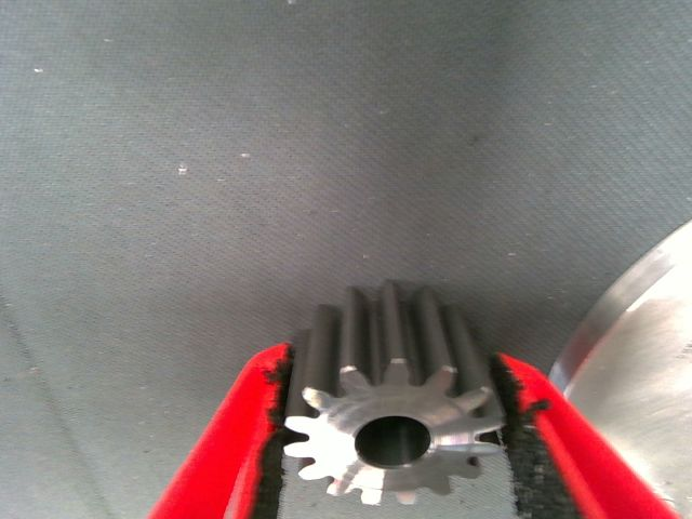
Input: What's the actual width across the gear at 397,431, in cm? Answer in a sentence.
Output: Edge to edge, the gear at 397,431 spans 3.9 centimetres.
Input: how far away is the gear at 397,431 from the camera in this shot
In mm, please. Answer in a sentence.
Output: The camera is separated from the gear at 397,431 by 83 millimetres.
